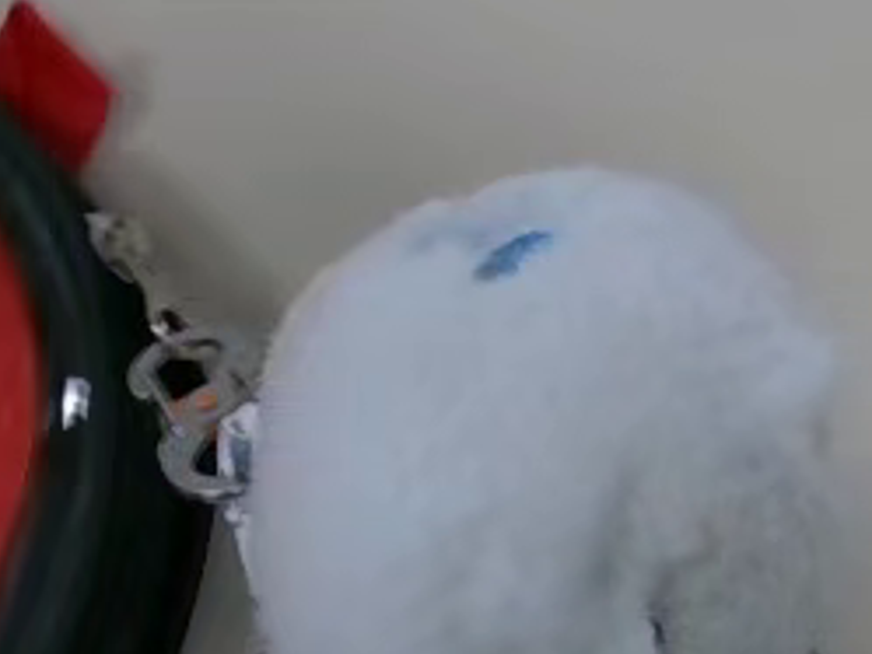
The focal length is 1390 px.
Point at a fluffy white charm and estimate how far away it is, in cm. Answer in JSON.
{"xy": [537, 543], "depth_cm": 6.1}
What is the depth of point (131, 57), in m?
0.233
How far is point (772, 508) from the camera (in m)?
0.064
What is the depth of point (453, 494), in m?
0.062
